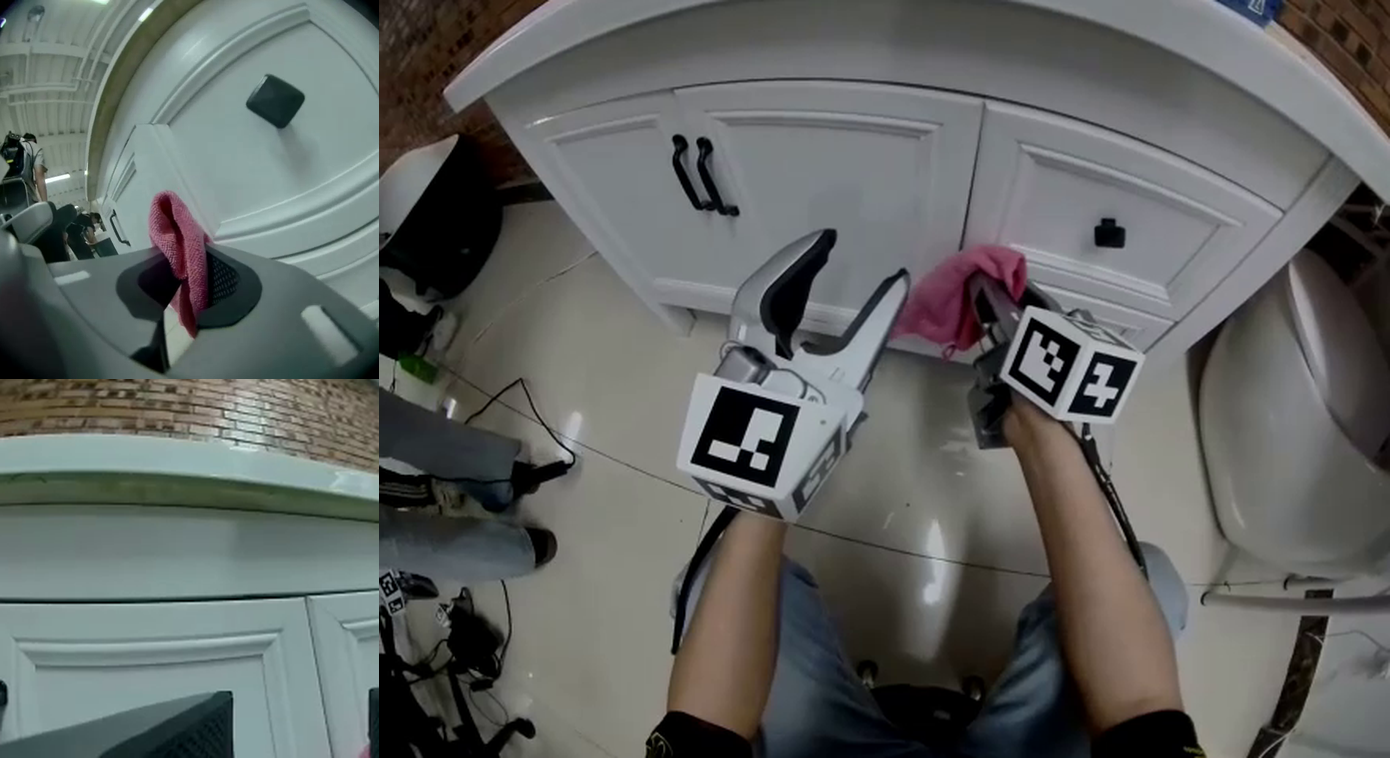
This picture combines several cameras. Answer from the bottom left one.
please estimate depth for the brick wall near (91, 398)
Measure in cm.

about 97.4 centimetres

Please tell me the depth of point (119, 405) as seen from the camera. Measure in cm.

about 96.1 centimetres

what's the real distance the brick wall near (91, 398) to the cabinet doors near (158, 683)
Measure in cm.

about 115.8 centimetres

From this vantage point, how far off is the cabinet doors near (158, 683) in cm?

about 20.5 centimetres

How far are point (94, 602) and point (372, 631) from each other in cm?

about 26.4 centimetres

